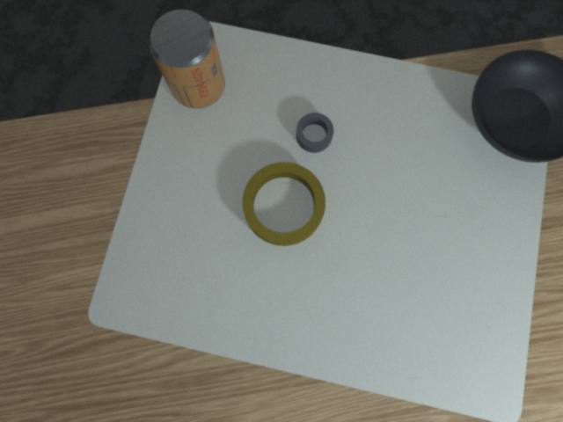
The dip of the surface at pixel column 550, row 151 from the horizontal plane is 44 deg.
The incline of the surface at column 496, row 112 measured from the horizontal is 0 deg.
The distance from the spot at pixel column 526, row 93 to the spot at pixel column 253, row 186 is 15.0 inches.
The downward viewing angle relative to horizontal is 77 deg.
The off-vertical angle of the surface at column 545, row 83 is 51 deg.
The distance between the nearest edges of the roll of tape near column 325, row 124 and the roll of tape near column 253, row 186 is 1.1 inches.
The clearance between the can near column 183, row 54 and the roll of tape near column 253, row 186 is 4.6 inches.
